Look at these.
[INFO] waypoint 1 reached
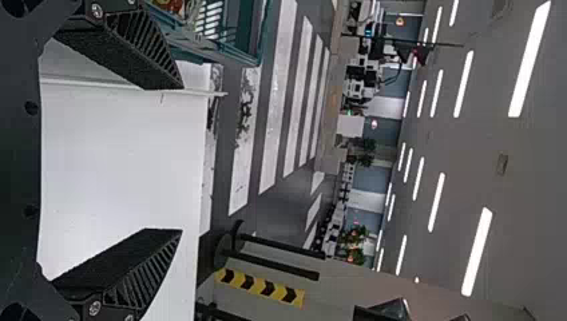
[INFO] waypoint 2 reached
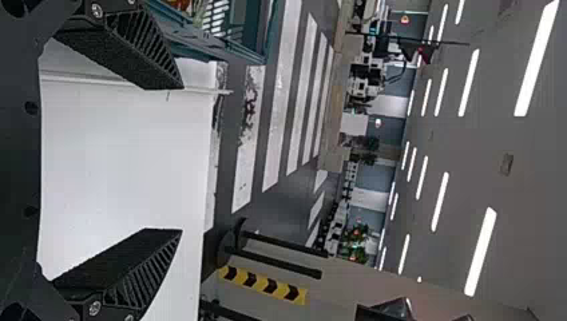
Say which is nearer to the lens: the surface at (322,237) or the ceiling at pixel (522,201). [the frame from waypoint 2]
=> Looks like the ceiling at pixel (522,201).
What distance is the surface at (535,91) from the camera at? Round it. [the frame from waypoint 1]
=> 307 cm or so.
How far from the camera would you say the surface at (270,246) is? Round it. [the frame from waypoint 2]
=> That's 313 cm.
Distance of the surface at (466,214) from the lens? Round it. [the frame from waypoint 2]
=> It's 443 cm away.
